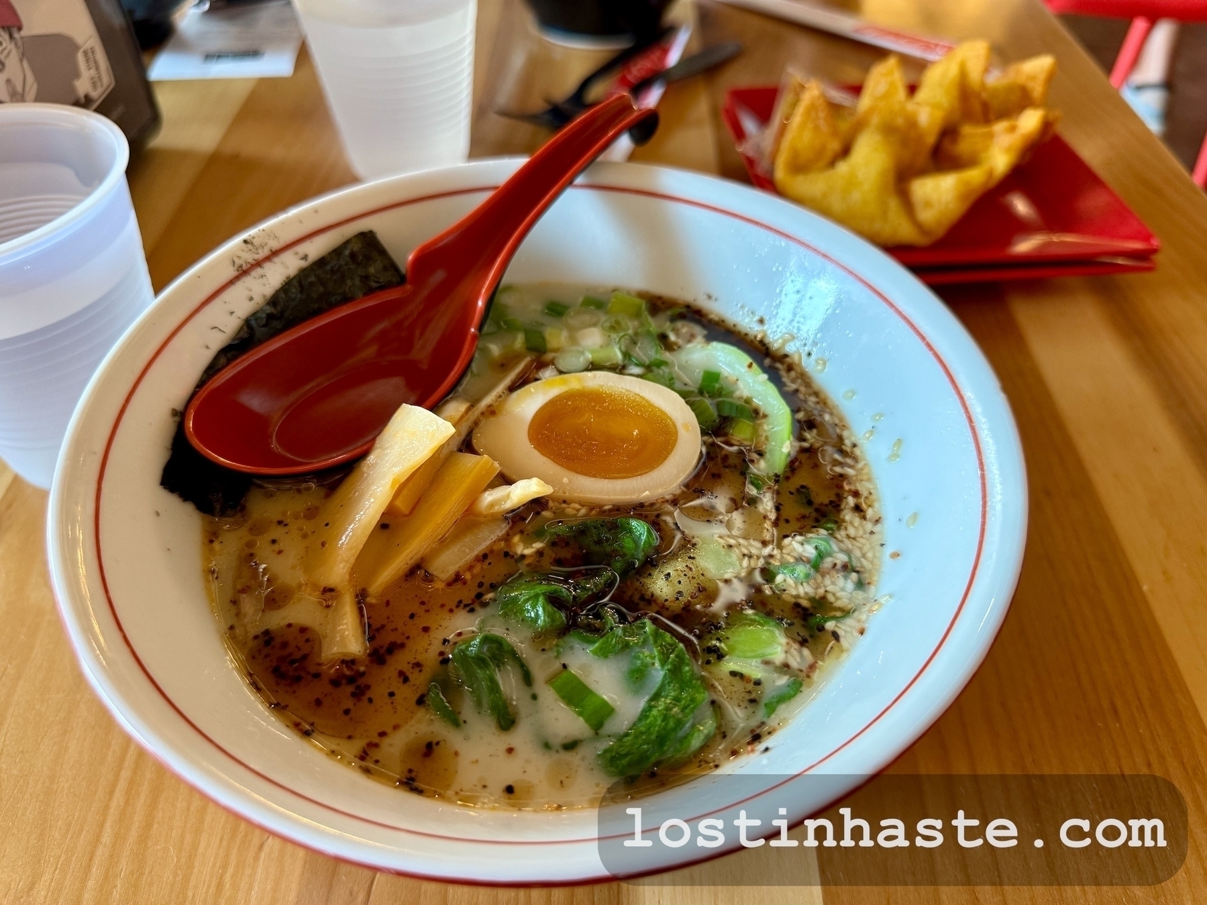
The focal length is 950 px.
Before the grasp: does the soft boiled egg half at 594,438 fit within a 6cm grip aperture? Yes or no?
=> yes
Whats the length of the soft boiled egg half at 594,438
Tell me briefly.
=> Probably 5.8cm.
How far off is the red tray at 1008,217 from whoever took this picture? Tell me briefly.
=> 29.5cm from the camera.
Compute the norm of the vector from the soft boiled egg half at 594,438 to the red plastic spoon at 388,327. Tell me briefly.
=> Roughly 6.1cm.
